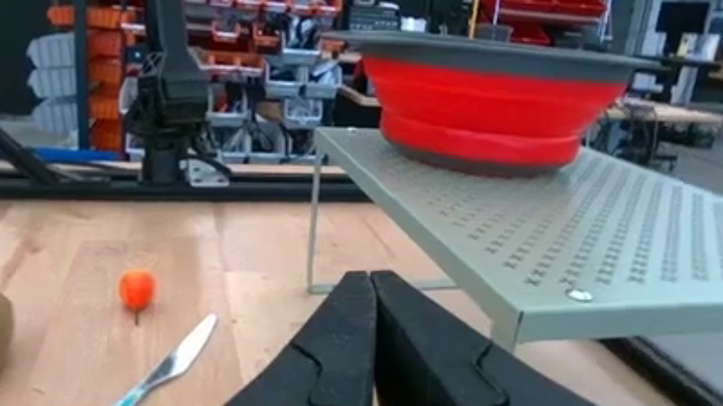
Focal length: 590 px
Range to the spot at [465, 257]? Tell me briefly. Maybe 0.25 metres.
Range to the spot at [18, 203]? Tell me briefly. Maybe 0.67 metres.
Range to the spot at [47, 49]? Tell me briefly. Maybe 2.59 metres.
Range to the spot at [246, 36]? Tell me briefly. Maybe 2.34 metres.
Range to the spot at [53, 125]? Tell me briefly. Maybe 2.70 metres.
